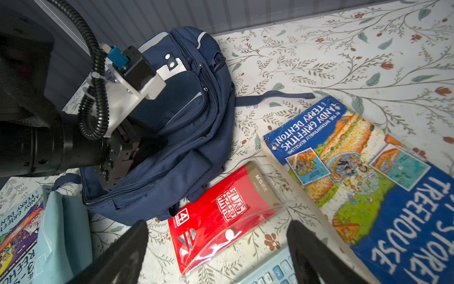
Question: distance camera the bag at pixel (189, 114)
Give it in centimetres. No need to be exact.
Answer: I'd say 27 cm.

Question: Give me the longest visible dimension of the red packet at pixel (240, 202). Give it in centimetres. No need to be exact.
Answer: Roughly 16 cm.

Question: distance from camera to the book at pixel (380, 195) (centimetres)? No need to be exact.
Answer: Looks like 17 cm.

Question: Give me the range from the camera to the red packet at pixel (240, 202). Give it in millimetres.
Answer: 230 mm or so.

